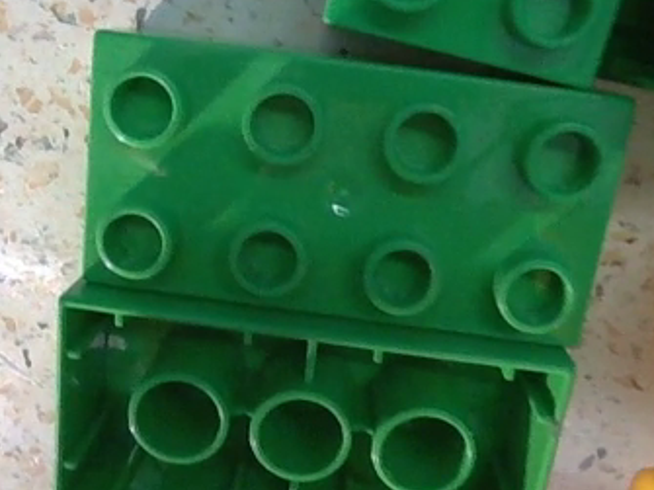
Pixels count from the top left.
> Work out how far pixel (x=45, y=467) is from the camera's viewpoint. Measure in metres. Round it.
0.13
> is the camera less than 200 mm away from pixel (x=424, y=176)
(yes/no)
yes
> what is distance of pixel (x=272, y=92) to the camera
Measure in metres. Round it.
0.09
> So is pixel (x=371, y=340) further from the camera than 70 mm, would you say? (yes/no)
yes
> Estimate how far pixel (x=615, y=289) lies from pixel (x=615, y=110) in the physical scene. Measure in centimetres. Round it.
4
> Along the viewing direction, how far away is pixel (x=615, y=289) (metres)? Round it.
0.11
